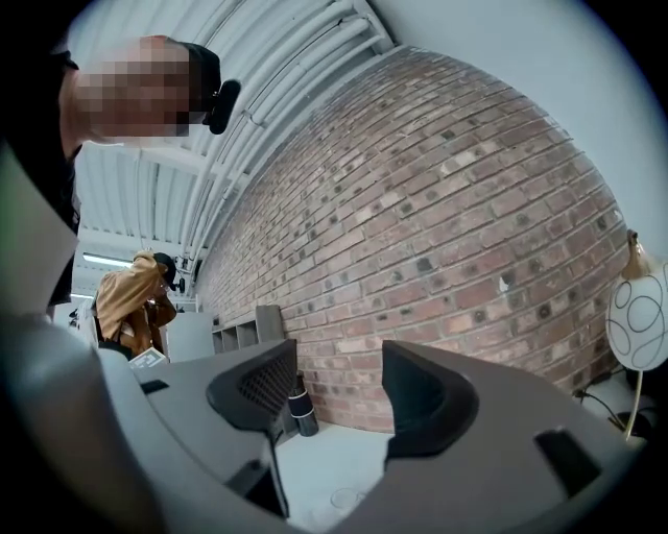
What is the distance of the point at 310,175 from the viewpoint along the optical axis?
737 mm

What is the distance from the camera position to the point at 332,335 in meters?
0.55

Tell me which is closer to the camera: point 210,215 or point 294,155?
point 294,155

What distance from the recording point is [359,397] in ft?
1.47

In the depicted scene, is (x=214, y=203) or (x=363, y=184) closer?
(x=363, y=184)

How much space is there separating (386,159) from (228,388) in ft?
2.15

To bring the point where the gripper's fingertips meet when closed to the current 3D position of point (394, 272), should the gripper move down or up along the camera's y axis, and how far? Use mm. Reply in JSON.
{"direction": "up", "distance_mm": 31}

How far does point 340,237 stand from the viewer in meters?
0.57

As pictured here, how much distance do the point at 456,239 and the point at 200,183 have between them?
5.943 ft

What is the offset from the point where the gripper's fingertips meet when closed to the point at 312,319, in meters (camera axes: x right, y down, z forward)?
(-0.091, 0.167, 0.508)

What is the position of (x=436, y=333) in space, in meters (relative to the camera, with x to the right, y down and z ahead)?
(0.259, 0.177, 0.352)

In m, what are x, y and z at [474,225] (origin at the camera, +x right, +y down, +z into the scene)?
(0.351, -0.101, 0.322)

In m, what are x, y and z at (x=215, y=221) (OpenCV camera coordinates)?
(-1.579, -0.570, 1.727)

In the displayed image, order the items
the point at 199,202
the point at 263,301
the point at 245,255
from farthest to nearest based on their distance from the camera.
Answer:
the point at 199,202 > the point at 245,255 > the point at 263,301

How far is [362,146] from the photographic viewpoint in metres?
0.56

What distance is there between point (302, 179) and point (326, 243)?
43.3 centimetres

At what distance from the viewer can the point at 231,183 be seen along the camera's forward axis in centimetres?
126.4

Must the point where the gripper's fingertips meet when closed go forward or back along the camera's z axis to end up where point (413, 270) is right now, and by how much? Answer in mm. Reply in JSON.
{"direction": "forward", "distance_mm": 303}

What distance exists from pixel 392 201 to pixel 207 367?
53.6 cm

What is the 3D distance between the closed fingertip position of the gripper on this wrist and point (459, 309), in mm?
386

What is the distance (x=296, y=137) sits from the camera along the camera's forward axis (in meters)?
0.91

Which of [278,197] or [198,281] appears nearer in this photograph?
[278,197]

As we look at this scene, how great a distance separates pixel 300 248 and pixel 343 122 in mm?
693

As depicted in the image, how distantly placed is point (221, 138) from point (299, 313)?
1.34 m

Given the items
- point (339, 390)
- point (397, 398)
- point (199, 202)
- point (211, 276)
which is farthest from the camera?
point (211, 276)

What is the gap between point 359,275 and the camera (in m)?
0.51

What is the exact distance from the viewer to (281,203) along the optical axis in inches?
34.27
